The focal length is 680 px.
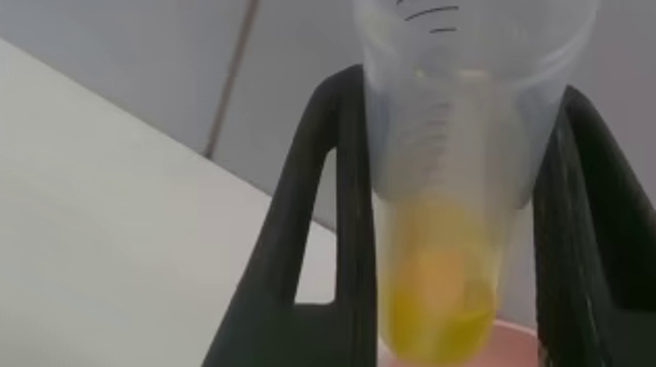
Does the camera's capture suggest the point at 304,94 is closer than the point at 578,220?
No

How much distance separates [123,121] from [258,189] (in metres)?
0.094

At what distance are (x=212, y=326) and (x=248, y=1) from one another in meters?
0.169

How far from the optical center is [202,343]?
35.6 cm

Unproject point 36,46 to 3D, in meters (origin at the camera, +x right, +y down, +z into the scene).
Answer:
(-0.180, -0.086, 0.431)

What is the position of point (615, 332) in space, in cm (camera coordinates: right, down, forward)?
(3.3, 1.7, 7.5)

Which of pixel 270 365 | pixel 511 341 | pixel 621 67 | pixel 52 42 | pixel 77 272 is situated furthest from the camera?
pixel 52 42

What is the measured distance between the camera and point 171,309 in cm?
36.3

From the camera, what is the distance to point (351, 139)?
0.110 meters

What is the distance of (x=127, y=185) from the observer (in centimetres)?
40.3

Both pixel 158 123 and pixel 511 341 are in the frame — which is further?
pixel 158 123

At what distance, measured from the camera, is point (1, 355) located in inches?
12.76

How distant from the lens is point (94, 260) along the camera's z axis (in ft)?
1.204

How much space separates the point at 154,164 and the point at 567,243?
0.355 metres

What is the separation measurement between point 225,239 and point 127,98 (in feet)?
0.360

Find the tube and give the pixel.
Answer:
(447,233)

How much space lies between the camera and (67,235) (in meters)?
0.372

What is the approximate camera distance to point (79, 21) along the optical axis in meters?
0.402
